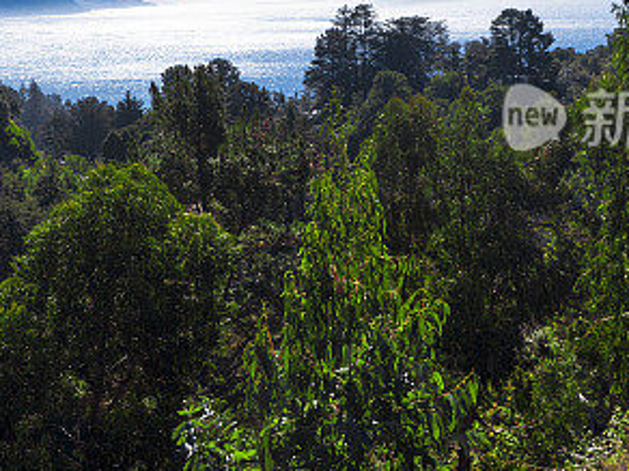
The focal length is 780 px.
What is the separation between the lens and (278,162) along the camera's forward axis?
27.8m

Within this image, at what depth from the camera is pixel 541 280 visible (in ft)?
65.9

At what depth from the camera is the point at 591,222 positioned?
19.9m

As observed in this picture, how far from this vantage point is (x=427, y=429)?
737 cm

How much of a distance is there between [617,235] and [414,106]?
17.7 m

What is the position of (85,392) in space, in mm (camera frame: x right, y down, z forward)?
(-3862, 2633, 13010)

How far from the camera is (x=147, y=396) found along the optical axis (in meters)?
13.7

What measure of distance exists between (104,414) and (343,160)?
786 centimetres

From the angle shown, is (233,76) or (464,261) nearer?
(464,261)

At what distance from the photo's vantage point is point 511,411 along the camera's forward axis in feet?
61.8

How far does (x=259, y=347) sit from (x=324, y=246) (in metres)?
1.29

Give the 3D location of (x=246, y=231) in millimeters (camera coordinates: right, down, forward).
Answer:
(-2142, -176, 23972)

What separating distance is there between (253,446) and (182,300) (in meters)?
6.66

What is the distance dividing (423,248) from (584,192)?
13.2ft

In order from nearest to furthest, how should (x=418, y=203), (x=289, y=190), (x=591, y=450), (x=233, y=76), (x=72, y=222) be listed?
(x=72, y=222)
(x=591, y=450)
(x=418, y=203)
(x=289, y=190)
(x=233, y=76)

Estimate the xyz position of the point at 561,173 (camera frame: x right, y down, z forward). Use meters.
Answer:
(6.69, -1.97, 24.53)

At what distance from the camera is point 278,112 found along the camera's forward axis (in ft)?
252

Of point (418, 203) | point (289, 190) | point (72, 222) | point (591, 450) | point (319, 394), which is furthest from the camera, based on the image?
point (289, 190)

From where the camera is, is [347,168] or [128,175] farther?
[128,175]

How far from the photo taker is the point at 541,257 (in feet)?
66.5

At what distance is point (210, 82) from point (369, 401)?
20019 millimetres

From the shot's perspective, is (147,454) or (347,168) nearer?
(347,168)

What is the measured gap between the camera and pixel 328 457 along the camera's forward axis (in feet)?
24.1
